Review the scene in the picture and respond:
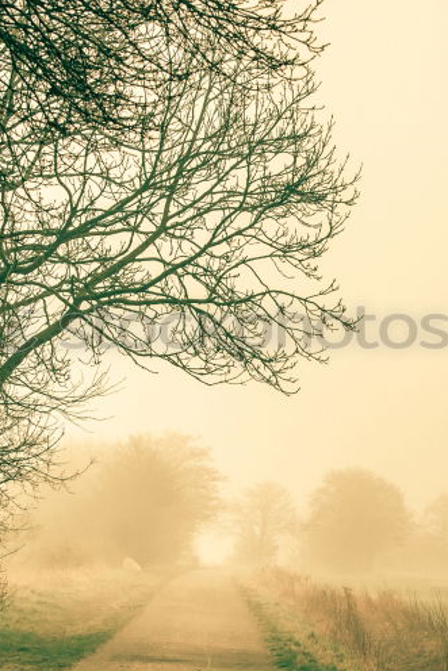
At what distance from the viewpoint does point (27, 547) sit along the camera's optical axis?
4719cm

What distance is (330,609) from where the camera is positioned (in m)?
19.2

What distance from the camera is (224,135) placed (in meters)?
12.0

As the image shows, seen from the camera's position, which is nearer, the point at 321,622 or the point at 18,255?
the point at 18,255

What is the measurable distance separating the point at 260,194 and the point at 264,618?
12326 mm

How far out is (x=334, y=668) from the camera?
11972 millimetres

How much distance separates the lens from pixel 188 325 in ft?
38.2

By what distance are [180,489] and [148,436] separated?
4483 mm

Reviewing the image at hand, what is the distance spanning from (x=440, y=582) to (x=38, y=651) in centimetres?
5797

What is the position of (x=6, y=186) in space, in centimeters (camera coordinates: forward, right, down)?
(587, -171, -117)

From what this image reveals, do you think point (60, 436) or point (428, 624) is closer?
point (60, 436)

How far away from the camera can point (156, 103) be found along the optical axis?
204 inches

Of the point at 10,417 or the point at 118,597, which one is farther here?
the point at 118,597

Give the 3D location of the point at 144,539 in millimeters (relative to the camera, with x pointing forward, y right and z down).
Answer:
(52032, -5546, 14101)

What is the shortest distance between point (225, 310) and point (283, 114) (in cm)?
341

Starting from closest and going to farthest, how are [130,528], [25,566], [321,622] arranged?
[321,622] < [25,566] < [130,528]

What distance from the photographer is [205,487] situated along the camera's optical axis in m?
55.6

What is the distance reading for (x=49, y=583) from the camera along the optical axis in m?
25.6

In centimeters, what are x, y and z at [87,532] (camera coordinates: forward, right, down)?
(5423, -989, 1421)

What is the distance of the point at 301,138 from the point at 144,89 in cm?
729

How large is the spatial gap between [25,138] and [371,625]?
42.5ft

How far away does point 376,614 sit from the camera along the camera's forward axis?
698 inches

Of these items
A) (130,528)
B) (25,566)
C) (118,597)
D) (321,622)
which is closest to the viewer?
(321,622)
